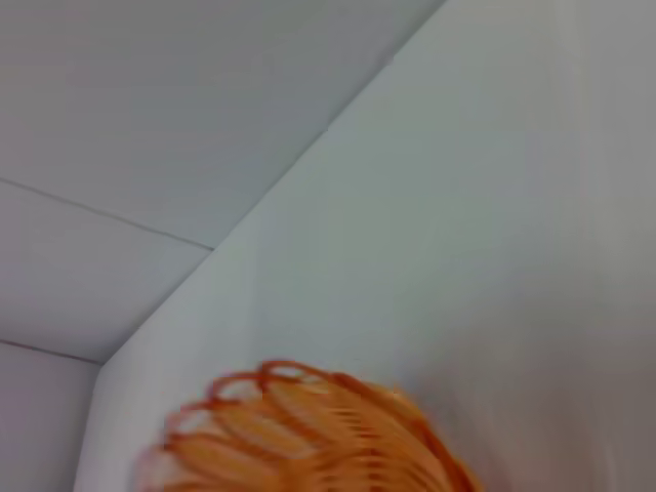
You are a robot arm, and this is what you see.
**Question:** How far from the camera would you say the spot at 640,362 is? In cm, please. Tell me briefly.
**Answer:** The spot at 640,362 is at a depth of 21.2cm.

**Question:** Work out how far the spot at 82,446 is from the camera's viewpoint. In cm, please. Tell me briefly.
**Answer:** The distance between the lens and the spot at 82,446 is 90.2cm.

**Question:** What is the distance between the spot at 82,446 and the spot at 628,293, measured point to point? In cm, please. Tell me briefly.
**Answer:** The Euclidean distance from the spot at 82,446 to the spot at 628,293 measures 86.8cm.

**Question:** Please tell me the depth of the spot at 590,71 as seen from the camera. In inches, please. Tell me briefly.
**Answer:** The depth of the spot at 590,71 is 10.7in.

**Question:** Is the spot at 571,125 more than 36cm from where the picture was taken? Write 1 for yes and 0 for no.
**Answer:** 0

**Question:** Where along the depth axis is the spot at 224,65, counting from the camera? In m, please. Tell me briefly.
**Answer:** The camera sees the spot at 224,65 at a depth of 0.420m.

